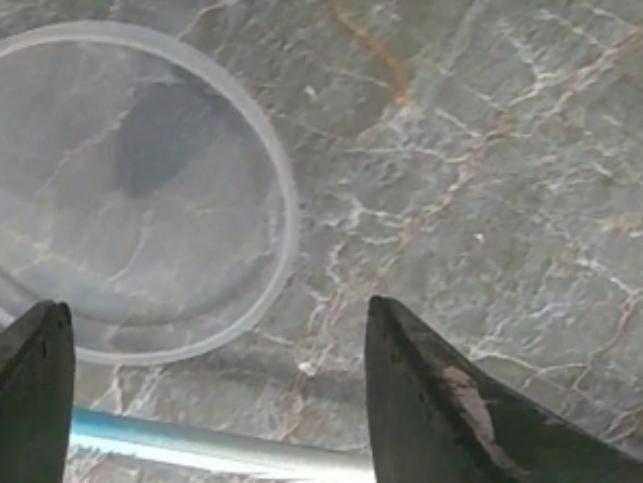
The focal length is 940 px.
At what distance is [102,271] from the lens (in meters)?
0.172

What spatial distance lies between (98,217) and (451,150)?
2.47 inches

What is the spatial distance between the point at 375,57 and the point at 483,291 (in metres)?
0.048

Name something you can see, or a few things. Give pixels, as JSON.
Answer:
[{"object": "clear round lid", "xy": [105, 189]}]

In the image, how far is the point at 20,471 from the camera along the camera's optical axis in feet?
0.338

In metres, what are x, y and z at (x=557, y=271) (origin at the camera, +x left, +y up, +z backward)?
(-0.040, -0.005, -0.166)

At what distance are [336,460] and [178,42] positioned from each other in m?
0.079

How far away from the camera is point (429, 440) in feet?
0.327

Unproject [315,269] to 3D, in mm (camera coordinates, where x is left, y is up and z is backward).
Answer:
(2, -5, -169)

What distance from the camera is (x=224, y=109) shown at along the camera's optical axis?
152 millimetres

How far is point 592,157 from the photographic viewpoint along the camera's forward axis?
0.505 feet

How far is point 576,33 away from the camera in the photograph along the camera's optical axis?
0.143 meters

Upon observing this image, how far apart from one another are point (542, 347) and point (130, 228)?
0.255ft

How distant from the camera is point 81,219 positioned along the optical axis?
16.6 cm

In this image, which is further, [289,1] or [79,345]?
[79,345]

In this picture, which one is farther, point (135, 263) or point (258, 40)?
point (135, 263)

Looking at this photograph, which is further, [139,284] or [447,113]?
[139,284]

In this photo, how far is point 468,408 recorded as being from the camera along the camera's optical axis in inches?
3.91
